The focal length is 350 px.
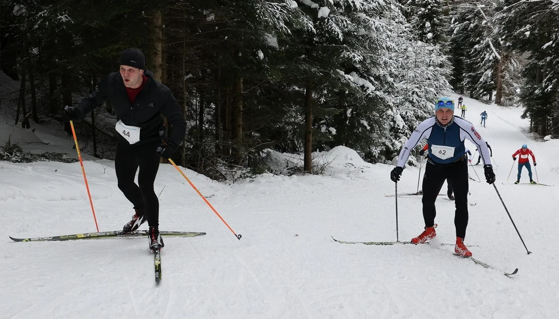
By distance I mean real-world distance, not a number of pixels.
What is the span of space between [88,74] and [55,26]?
401cm

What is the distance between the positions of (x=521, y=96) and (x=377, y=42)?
892 inches

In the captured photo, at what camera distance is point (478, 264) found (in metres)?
4.16

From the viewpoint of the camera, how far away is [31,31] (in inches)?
338

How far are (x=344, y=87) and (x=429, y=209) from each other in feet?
25.2

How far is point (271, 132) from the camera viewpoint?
14.8 meters

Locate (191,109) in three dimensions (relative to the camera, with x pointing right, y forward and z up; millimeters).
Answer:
(-3607, 14453, 2056)

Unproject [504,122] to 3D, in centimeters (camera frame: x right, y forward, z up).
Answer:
(2518, 3962, 417)

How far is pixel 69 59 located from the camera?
778 cm

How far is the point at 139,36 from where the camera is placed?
24.0 ft

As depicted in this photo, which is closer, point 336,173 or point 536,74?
point 336,173

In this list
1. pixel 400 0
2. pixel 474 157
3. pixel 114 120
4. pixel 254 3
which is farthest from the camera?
pixel 400 0

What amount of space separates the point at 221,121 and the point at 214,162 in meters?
3.97

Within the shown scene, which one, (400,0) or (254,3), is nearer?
(254,3)

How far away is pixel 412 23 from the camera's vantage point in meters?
33.2

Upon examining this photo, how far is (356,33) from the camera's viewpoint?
39.3 feet

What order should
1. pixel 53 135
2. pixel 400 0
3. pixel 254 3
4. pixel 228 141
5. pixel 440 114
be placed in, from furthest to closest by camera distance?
1. pixel 400 0
2. pixel 53 135
3. pixel 228 141
4. pixel 254 3
5. pixel 440 114

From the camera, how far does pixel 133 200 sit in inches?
172

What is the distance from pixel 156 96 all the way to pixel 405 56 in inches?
875

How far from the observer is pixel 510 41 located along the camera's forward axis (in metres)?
24.0

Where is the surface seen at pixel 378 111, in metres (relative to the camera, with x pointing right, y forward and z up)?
(4.50, 16.09, 2.20)

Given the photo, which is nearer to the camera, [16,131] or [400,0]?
[16,131]

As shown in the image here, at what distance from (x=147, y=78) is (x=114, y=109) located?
548mm
